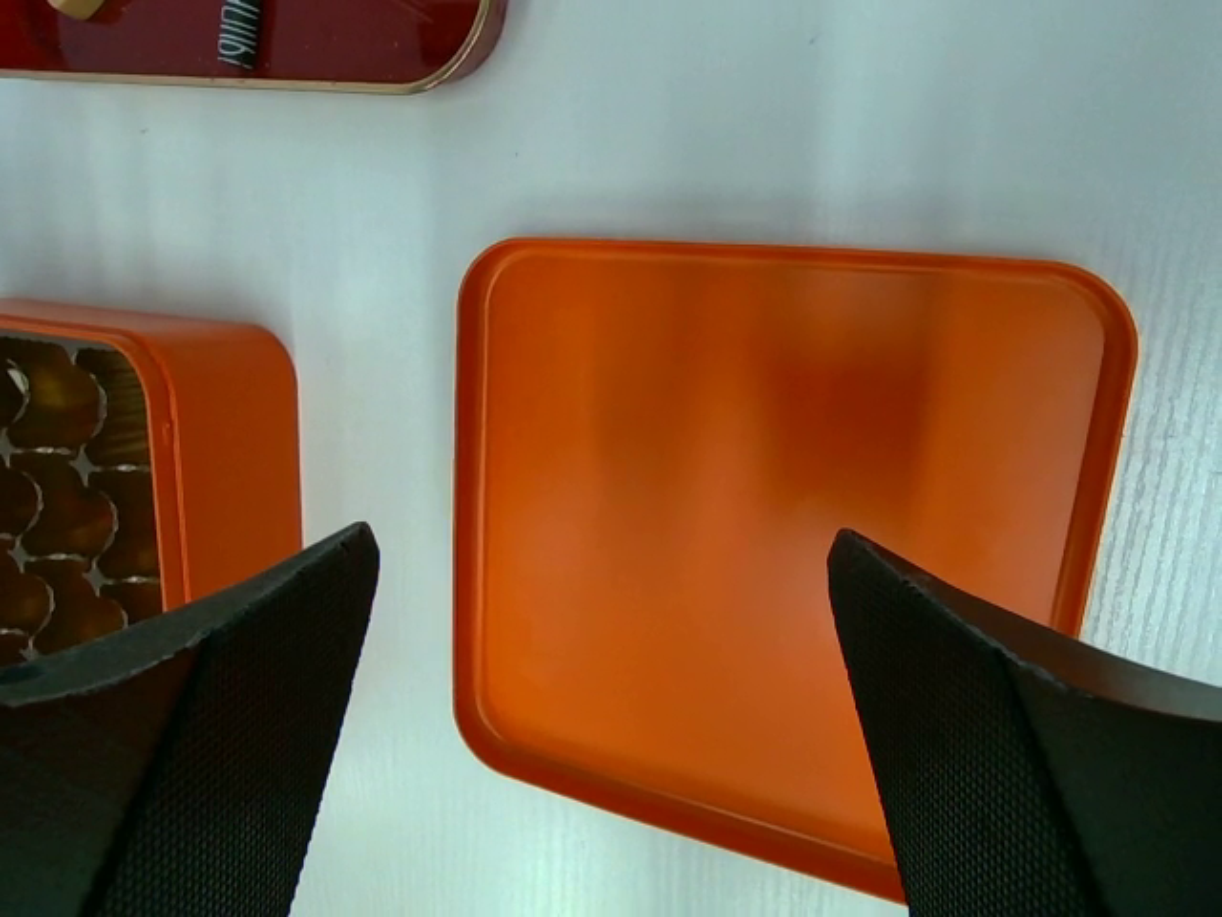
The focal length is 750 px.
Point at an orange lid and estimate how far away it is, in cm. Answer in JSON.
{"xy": [684, 411], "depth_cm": 22.5}
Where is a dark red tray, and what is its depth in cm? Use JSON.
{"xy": [371, 46], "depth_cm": 23.9}
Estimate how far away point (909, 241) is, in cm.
19.4
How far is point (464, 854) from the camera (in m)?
0.29
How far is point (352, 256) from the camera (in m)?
0.26
